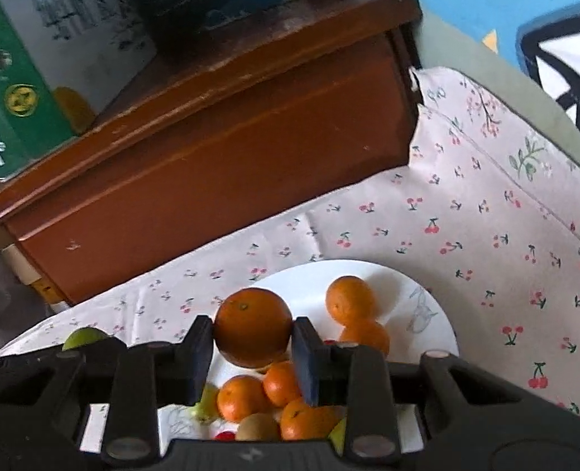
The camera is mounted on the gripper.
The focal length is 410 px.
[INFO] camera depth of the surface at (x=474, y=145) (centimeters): 29
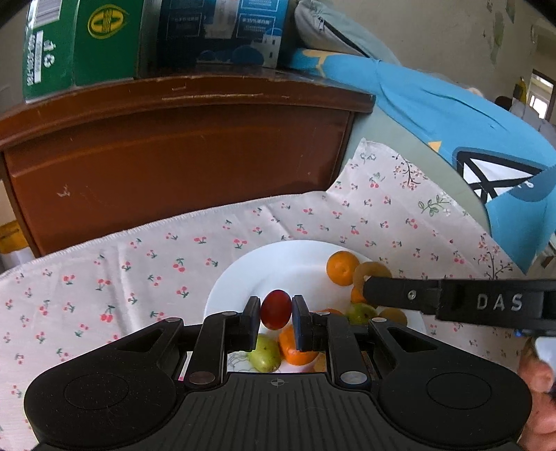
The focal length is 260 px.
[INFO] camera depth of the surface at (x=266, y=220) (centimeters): 32
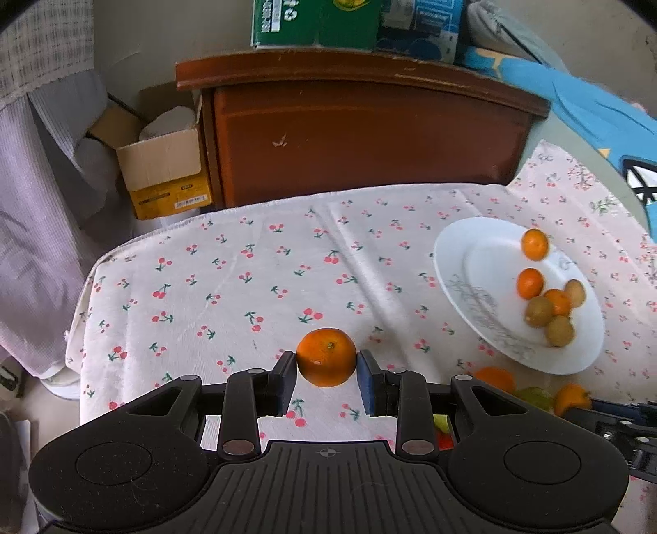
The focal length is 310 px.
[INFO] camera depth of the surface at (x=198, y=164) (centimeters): 39
